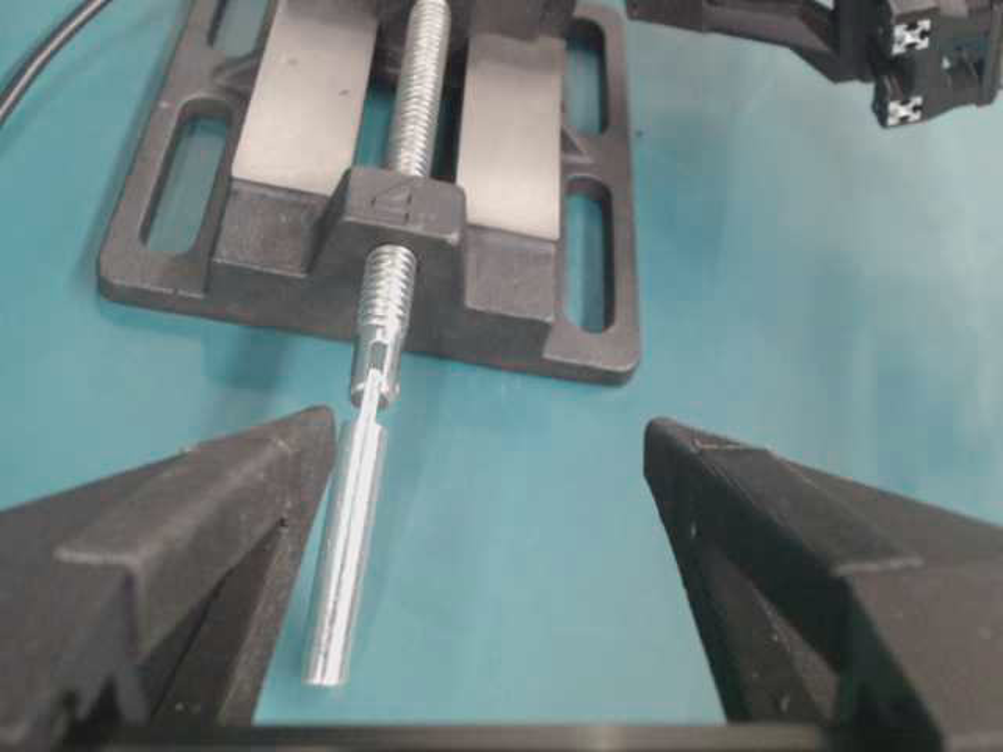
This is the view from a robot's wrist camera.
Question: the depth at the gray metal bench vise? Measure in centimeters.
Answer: 28 centimeters

